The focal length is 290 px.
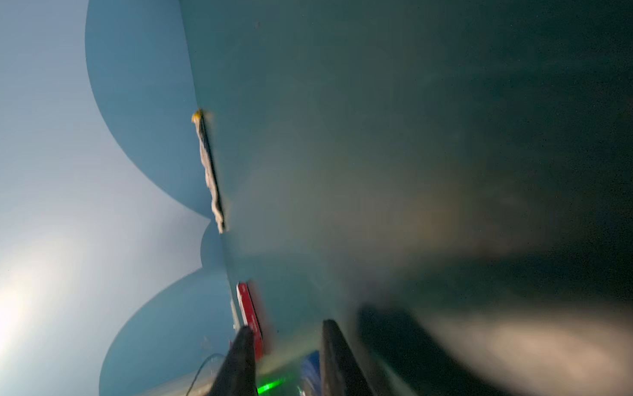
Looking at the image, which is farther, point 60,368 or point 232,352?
point 60,368

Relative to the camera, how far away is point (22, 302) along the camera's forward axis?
1.956 feet

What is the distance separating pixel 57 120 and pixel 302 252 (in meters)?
0.66

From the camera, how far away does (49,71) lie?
0.48 m

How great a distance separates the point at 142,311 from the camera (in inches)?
28.72

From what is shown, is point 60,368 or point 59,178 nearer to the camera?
point 59,178

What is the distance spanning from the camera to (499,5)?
0.04 meters

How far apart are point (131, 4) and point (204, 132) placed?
0.946 ft

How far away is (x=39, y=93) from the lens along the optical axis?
488mm

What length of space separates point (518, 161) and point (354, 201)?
4.4 cm

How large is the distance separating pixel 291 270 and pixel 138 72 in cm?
60.1

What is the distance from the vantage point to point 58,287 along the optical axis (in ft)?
2.03

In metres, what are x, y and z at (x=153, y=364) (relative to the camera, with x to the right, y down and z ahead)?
(-0.458, 0.431, 0.795)

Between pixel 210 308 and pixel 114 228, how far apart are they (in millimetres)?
337

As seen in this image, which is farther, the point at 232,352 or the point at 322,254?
the point at 322,254

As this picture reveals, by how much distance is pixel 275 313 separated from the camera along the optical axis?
0.22 metres

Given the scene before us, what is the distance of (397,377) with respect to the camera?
0.263ft

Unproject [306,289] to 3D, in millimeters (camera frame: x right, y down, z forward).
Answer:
(-6, 39, 139)

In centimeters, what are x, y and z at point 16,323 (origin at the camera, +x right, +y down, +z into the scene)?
(-68.3, 26.7, 60.6)

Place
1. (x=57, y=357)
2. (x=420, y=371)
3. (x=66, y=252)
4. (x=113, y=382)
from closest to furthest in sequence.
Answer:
1. (x=420, y=371)
2. (x=66, y=252)
3. (x=57, y=357)
4. (x=113, y=382)

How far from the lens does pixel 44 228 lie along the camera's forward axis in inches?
22.34

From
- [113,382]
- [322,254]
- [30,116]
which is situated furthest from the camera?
[113,382]

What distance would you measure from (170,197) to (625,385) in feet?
2.42
